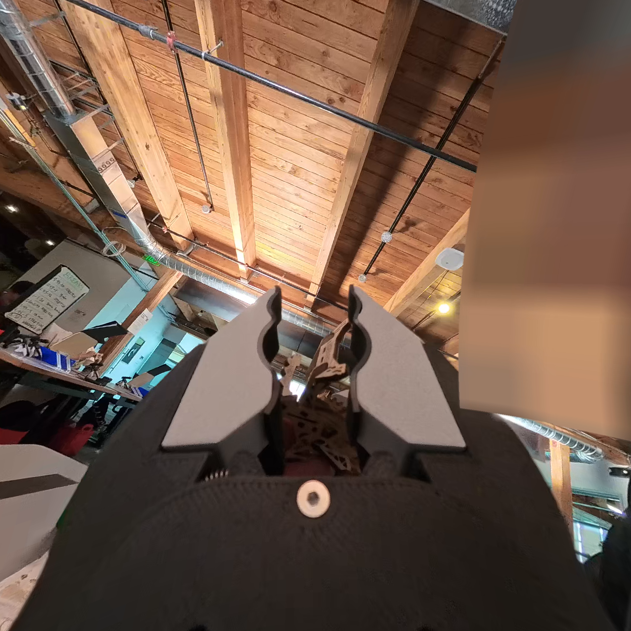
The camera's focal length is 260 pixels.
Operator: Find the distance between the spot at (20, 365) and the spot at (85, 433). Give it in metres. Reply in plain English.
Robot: The spot at (20, 365) and the spot at (85, 433) are 1.57 metres apart.
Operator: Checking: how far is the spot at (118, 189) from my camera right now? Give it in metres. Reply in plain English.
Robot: The z-distance from the camera to the spot at (118, 189) is 3.30 metres.
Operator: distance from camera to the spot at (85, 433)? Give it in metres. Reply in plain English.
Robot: The distance between the camera and the spot at (85, 433) comes out to 2.79 metres.
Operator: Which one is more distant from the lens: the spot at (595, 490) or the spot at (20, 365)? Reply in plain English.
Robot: In this photo, of the spot at (595, 490) and the spot at (20, 365), the more distant one is the spot at (595, 490).
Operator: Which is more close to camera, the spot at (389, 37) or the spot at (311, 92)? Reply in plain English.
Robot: Between the spot at (389, 37) and the spot at (311, 92), the lens is nearest to the spot at (389, 37).
